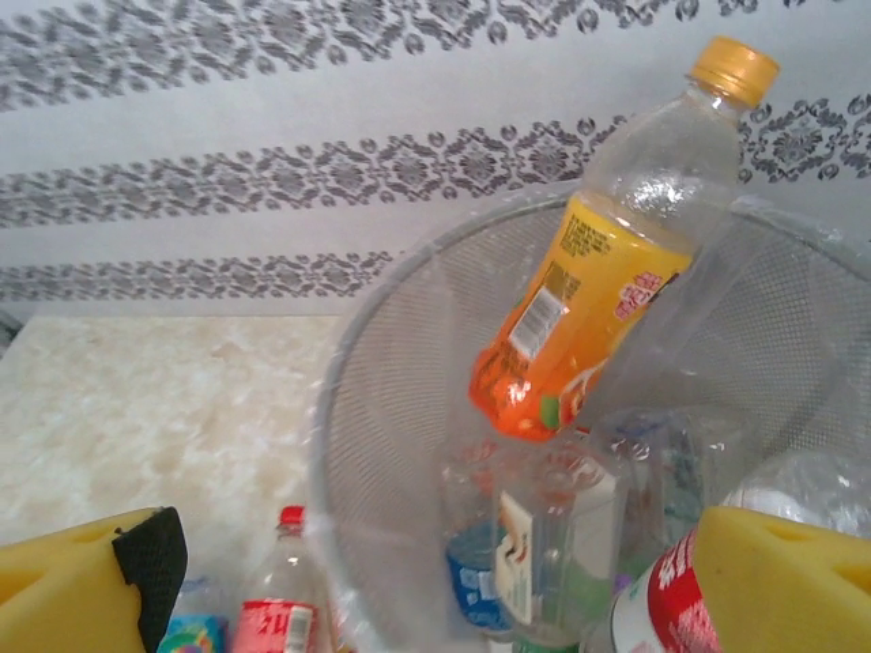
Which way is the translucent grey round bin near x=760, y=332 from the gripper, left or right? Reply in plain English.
From the hand's current position, the translucent grey round bin near x=760, y=332 is to the right.
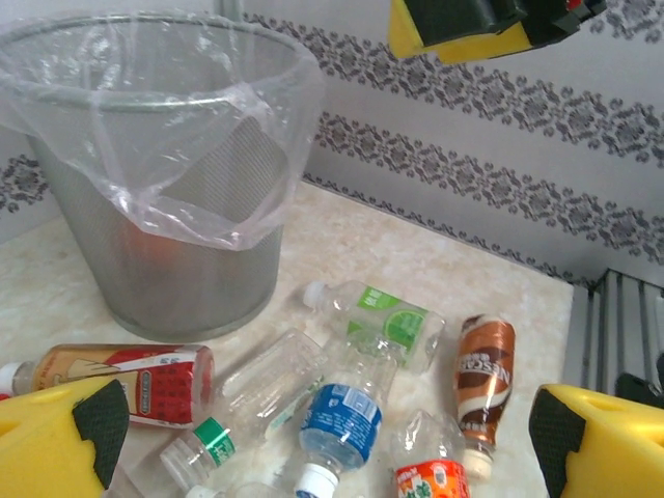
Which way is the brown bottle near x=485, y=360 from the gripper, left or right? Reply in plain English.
From the hand's current position, the brown bottle near x=485, y=360 is to the right.
